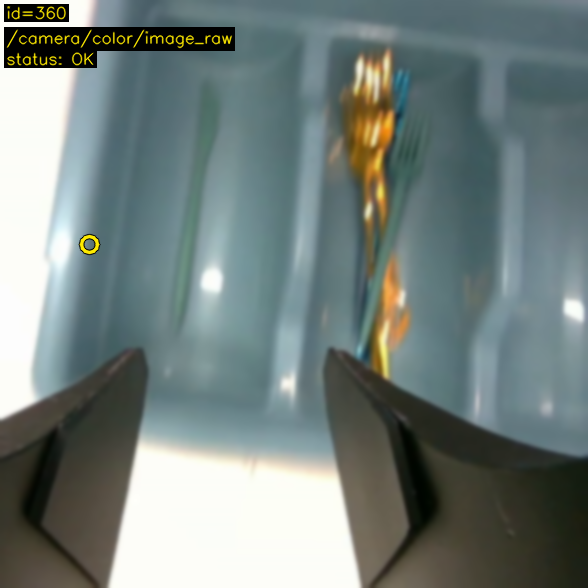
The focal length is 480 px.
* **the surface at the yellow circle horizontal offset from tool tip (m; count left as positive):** 0.077
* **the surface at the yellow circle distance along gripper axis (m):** 0.105
